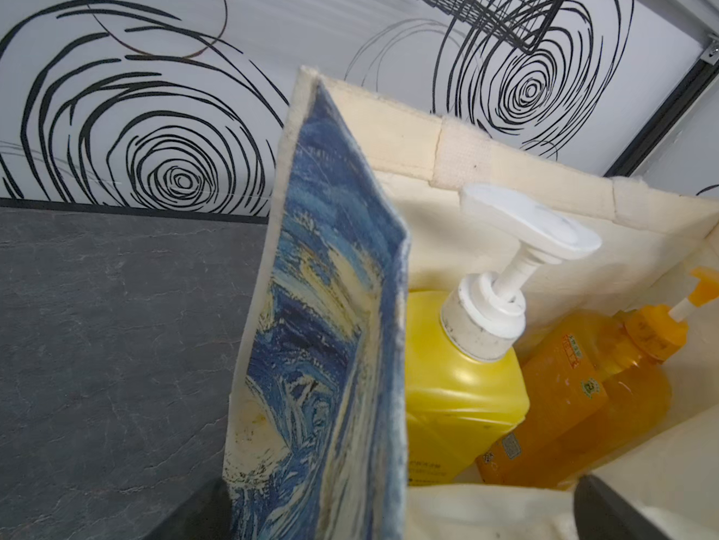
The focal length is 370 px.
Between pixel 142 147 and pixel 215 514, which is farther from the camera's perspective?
pixel 142 147

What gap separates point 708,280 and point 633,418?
0.337 ft

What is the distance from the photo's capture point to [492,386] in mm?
158

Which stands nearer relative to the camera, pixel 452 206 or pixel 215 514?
pixel 215 514

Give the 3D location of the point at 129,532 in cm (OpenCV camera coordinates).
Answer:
(-15.5, 16.8, 26.4)

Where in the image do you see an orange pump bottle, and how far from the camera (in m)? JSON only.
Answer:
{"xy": [601, 397], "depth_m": 0.243}

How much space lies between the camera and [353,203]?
11.3 centimetres

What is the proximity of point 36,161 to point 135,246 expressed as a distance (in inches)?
5.23

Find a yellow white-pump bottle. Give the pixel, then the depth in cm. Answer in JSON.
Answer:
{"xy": [458, 393], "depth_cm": 15.6}

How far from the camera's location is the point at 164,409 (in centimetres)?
32.3

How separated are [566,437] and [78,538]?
0.348m

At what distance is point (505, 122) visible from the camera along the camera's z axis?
0.567 meters

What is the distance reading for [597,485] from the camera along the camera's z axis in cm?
7.9

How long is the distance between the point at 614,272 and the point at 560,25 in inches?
14.95

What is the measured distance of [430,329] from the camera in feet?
0.550

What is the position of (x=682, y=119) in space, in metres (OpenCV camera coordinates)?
(0.591, -0.257, 0.611)

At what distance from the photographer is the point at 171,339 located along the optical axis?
1.201 ft

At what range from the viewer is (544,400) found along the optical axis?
11.23 inches

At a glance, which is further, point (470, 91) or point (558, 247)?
point (470, 91)
